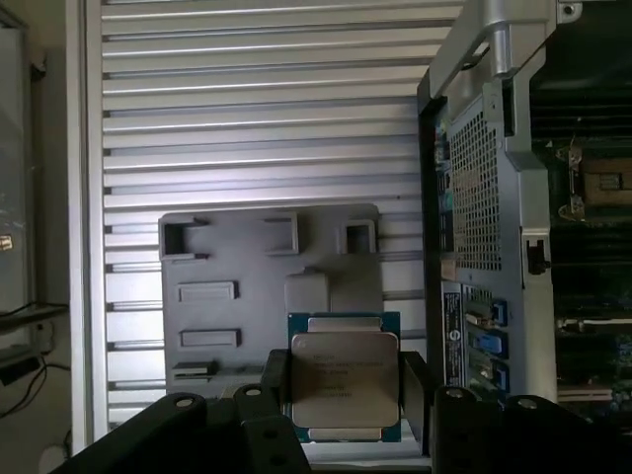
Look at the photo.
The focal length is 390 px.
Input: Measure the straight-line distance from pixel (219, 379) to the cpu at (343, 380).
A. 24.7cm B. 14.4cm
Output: A.
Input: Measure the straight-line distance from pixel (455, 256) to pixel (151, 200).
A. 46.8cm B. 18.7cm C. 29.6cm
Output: C.
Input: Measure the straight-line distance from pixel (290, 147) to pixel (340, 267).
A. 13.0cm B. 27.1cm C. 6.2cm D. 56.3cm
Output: A.
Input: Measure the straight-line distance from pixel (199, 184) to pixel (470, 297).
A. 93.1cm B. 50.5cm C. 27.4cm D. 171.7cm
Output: C.
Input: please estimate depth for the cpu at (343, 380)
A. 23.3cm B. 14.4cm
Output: B.
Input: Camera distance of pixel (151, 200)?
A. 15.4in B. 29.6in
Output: A.
